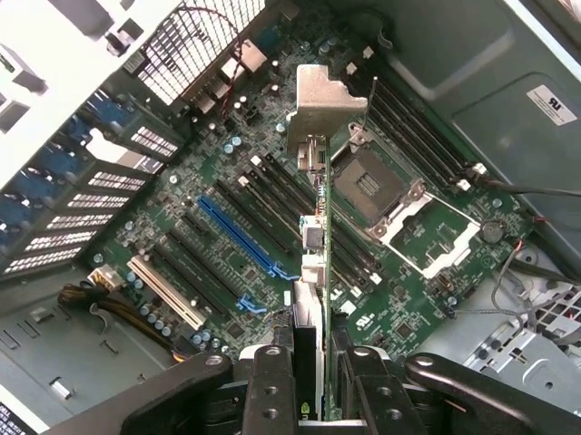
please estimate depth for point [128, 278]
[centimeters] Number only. 32.1
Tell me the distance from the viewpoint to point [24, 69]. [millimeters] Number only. 311
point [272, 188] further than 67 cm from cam no
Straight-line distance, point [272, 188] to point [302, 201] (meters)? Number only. 0.029
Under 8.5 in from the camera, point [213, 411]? yes
